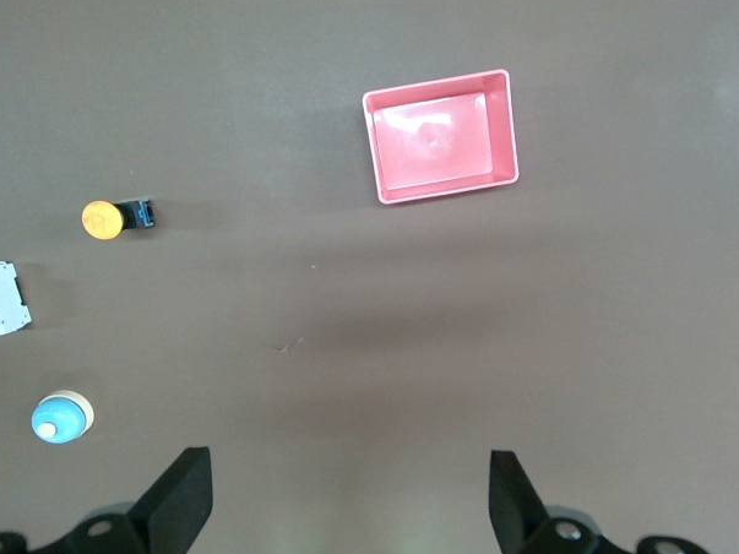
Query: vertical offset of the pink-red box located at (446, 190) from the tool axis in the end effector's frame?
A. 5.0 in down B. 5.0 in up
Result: B. 5.0 in up
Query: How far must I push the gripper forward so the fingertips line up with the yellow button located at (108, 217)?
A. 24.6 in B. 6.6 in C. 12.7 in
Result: C. 12.7 in
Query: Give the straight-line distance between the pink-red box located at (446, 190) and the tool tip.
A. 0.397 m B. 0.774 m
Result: A. 0.397 m
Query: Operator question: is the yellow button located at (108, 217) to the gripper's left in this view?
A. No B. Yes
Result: B. Yes
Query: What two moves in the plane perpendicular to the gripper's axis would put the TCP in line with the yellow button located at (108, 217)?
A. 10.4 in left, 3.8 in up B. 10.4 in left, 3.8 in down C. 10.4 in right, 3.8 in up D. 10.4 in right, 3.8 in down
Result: A. 10.4 in left, 3.8 in up
